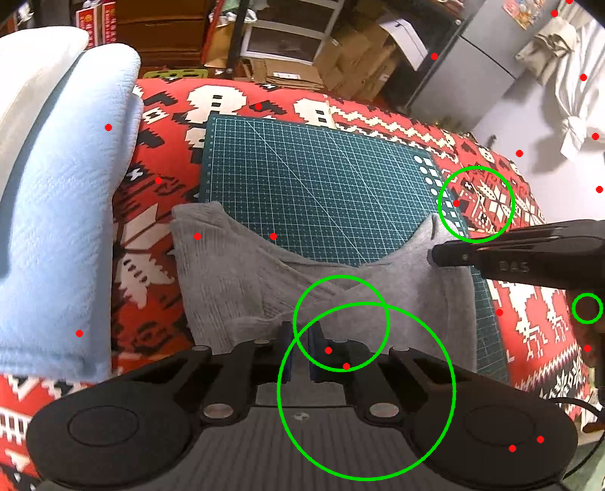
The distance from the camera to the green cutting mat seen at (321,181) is 0.26 m.
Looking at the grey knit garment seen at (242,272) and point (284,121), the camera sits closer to the grey knit garment seen at (242,272).
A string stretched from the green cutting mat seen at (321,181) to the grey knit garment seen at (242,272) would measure 0.13 m.
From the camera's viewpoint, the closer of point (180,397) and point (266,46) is point (180,397).
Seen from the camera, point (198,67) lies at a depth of 1.04 m.
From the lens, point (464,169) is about 0.38 m away.
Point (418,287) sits 0.22 m from the camera.
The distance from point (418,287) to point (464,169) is 0.29 m.
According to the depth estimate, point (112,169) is 0.14 m from the camera.
